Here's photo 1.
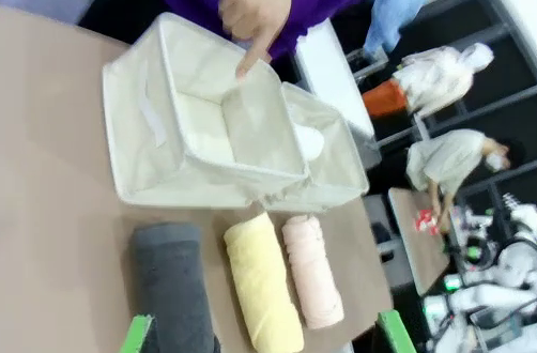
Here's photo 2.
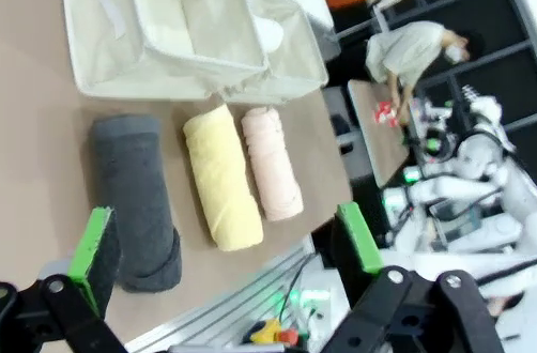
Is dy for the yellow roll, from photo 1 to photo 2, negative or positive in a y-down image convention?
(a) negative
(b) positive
(a)
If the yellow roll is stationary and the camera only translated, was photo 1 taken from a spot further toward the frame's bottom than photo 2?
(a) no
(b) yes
(a)
